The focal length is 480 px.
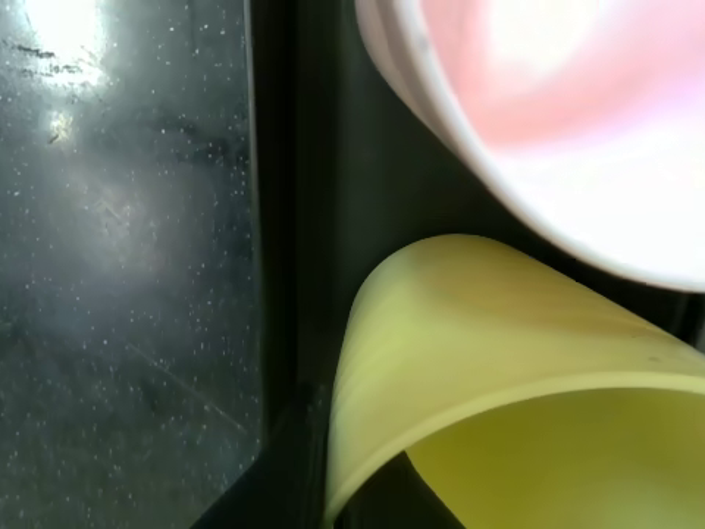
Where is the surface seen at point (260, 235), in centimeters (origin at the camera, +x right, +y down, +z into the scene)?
(-2.5, -0.8, 12.7)

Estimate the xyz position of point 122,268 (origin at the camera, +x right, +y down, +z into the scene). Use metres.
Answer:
(-0.064, 0.001, 0.126)

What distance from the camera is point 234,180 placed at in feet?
0.403

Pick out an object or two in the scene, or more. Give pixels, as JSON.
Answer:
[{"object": "pink cup", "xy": [611, 132]}, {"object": "yellow cup", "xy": [510, 353]}]

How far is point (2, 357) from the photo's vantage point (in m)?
0.130

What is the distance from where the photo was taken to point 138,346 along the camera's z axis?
135 mm

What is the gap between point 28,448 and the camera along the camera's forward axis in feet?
0.468

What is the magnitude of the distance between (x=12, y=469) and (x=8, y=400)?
2.8 cm

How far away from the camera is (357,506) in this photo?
62 mm

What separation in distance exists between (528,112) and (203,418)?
12.9 centimetres

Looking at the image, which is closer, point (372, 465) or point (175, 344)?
point (372, 465)

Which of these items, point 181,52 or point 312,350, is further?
point 312,350

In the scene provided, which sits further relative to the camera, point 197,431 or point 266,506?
point 197,431

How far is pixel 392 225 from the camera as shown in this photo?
0.432ft

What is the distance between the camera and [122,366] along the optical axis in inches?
5.39

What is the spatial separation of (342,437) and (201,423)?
0.091m

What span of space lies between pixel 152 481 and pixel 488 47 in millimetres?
164

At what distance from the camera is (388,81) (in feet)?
0.388
